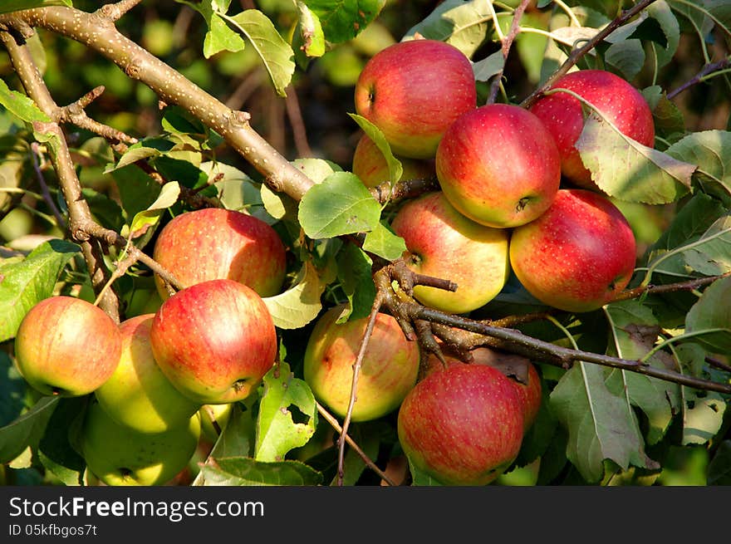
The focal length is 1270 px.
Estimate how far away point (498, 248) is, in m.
0.714
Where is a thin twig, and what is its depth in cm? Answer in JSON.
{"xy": [353, 443], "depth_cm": 65.8}
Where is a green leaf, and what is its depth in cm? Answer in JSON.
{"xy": [635, 347], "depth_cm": 69.9}
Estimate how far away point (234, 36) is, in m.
0.737
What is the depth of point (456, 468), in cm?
65.7
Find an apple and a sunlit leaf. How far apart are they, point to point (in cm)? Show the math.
Apple: at (221, 251), depth ≈ 69.8 cm
Sunlit leaf: at (283, 414), depth ≈ 66.3 cm
Difference in the image plane ≈ 9.3 cm
Depth difference = 69.8 - 66.3 = 3.5 cm
Straight-line distance = √(difference in the image plane² + depth difference²) = √(9.3² + 3.5²) = 9.9 cm
